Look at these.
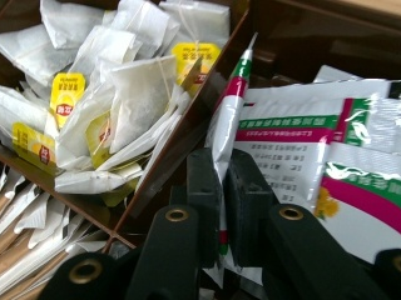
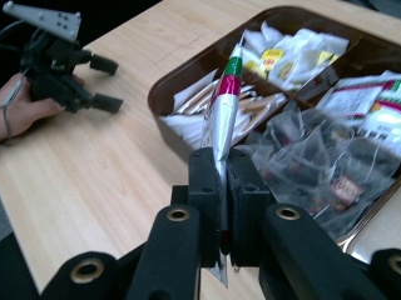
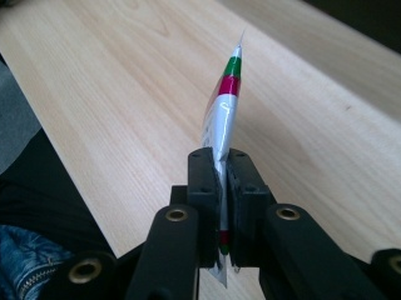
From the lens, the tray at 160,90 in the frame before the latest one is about 33 cm away.
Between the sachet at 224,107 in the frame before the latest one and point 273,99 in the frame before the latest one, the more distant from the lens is point 273,99 in the frame before the latest one.
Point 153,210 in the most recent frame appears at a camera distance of 17 cm.
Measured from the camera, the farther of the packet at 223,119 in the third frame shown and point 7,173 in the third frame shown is point 7,173 in the third frame shown.
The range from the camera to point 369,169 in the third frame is 14 cm.
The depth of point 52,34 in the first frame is 15 cm.
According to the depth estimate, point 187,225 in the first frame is 7 cm from the camera.
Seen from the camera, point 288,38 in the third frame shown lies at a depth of 18 cm.
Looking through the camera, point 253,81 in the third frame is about 18 cm away.
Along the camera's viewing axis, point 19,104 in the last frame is 124 cm out.
